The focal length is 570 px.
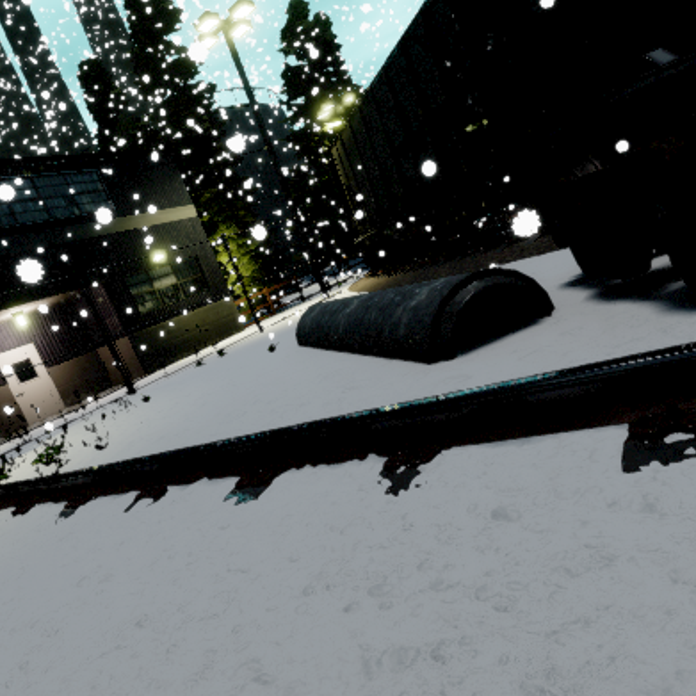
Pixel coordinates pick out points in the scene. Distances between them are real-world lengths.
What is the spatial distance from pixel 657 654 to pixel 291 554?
3.63 feet

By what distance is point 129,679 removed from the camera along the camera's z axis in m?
1.39

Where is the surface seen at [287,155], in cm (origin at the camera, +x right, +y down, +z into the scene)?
(-469, -1372, 4432)

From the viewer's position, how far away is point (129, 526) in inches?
108

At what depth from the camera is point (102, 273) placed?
19607mm

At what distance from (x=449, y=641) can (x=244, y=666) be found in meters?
0.51

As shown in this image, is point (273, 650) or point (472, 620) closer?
point (472, 620)

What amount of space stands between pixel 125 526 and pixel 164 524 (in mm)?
372

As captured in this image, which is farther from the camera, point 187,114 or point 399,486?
point 187,114

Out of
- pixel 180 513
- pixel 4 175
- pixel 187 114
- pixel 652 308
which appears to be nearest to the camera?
pixel 180 513

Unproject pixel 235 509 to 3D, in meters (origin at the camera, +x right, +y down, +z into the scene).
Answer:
(-0.49, 0.71, 2.36)

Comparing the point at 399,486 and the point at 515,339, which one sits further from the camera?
the point at 515,339

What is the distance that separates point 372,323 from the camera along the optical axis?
18.5 feet

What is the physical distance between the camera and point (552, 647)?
1057mm

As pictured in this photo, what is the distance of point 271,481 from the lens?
2526mm

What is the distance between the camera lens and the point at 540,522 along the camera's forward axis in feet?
4.87

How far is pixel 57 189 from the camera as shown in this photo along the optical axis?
19239mm

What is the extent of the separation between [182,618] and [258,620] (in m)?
0.31

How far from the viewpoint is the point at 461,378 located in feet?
11.9

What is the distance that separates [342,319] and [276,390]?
4.47 ft

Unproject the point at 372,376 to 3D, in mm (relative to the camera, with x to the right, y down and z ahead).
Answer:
(188, 264, 4704)

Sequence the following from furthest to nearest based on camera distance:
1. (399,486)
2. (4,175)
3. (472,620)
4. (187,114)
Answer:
(187,114)
(4,175)
(399,486)
(472,620)

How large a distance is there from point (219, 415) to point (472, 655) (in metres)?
4.89
